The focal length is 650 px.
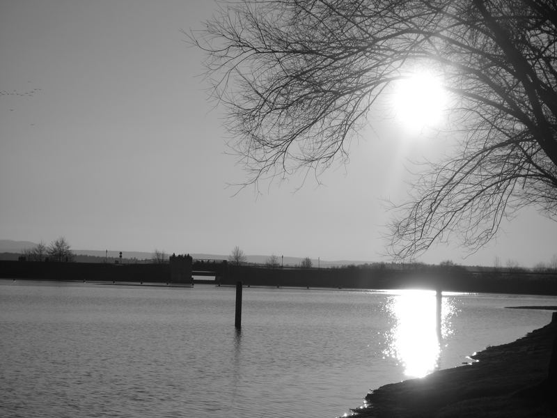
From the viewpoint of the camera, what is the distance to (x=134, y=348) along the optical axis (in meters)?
30.5

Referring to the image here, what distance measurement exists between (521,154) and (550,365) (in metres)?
5.60

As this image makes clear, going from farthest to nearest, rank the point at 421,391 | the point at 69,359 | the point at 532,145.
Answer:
1. the point at 69,359
2. the point at 421,391
3. the point at 532,145

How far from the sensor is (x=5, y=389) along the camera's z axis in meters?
19.1

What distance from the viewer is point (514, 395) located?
1216cm

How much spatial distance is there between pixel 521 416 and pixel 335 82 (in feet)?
21.6

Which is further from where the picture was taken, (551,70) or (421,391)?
(421,391)

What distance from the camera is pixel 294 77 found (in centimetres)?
1192

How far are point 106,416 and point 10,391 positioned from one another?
14.7 ft

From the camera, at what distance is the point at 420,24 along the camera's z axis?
11.7 meters

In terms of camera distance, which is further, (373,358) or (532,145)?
(373,358)

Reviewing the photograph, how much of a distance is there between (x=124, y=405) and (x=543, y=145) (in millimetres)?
12331

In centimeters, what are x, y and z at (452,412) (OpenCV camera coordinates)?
(328, 383, 1235)

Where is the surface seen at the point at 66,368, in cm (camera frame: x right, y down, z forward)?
(-761, 574, 2348)

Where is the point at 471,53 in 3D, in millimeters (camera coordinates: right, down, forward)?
(3670, -2942, 12422)

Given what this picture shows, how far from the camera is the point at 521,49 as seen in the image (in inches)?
479

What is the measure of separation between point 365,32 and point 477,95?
3.23m

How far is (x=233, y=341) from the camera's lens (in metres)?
35.3

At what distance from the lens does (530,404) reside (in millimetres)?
11328

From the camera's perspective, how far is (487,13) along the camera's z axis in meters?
11.0

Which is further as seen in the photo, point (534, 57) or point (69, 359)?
point (69, 359)

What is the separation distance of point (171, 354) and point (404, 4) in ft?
68.8

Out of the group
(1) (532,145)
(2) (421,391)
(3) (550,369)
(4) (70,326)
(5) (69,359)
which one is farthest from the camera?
(4) (70,326)
